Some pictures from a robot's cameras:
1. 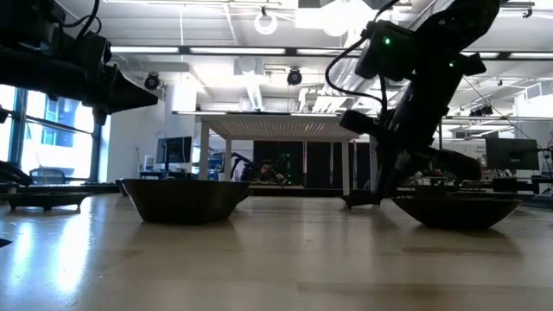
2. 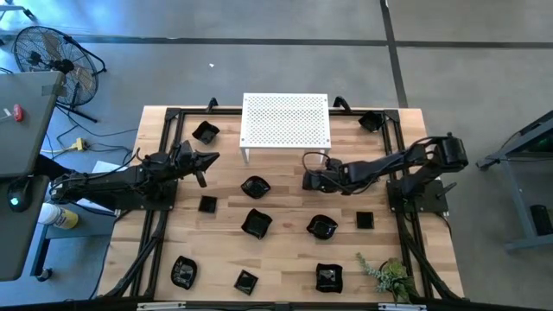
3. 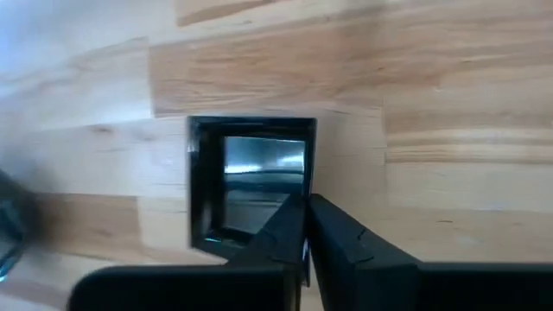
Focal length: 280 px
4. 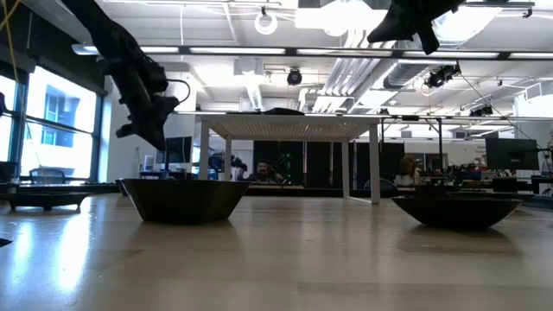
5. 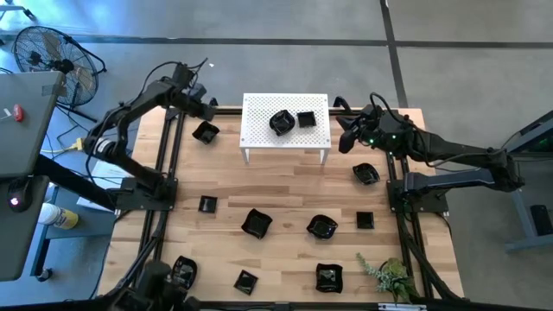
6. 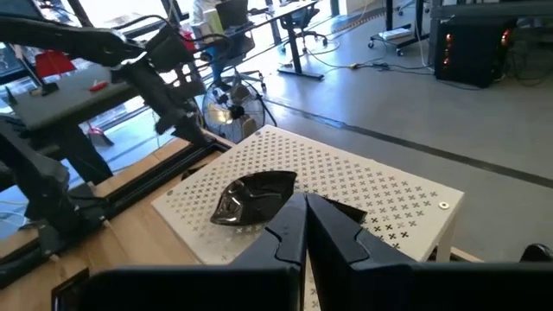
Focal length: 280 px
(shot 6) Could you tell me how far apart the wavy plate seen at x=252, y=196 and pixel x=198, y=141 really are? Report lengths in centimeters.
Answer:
approximately 29.3 cm
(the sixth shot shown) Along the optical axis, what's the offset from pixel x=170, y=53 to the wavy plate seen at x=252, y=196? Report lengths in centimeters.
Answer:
approximately -18.7 cm
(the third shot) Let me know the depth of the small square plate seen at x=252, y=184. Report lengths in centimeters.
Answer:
approximately 12.8 cm
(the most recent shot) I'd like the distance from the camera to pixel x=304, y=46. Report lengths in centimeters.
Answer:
approximately 410.3 cm
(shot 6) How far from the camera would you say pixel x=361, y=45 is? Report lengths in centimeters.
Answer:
approximately 378.3 cm
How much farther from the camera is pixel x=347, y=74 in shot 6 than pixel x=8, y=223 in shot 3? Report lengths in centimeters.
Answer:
298.7 cm
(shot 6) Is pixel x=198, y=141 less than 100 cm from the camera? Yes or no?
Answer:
yes
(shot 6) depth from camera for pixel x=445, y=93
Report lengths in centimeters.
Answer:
approximately 236.9 cm
